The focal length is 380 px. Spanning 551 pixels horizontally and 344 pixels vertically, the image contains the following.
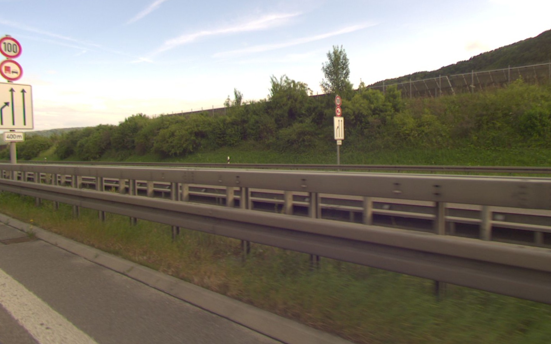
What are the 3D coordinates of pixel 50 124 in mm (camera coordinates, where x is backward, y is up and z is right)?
(-14467, 1709, -8264)

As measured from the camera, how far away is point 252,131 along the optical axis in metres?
38.6

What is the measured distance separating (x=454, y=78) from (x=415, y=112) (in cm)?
541

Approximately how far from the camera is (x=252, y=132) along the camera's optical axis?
38.4 meters

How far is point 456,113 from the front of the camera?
2770 cm

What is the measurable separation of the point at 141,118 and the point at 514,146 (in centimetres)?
5396

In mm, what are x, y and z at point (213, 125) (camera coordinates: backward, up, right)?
(-45016, 5315, -7256)

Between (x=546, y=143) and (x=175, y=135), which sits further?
(x=175, y=135)

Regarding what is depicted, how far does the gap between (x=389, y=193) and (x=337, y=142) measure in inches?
985

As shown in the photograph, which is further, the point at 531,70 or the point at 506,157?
the point at 531,70

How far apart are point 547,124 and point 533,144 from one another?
1.35 meters

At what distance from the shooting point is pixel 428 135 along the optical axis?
87.3 ft

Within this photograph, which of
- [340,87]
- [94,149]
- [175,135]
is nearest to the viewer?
[340,87]

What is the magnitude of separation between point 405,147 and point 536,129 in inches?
320

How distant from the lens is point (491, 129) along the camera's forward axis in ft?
79.0

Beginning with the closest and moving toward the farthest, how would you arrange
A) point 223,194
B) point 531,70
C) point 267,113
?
point 223,194 → point 531,70 → point 267,113

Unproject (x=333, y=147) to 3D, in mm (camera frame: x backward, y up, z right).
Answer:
(-31855, 2017, 4909)

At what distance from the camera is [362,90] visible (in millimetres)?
33835

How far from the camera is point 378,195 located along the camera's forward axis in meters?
3.28

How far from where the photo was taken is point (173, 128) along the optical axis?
46101mm

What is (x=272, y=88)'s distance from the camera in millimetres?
42340

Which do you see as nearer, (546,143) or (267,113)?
(546,143)

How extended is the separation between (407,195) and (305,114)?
3343cm
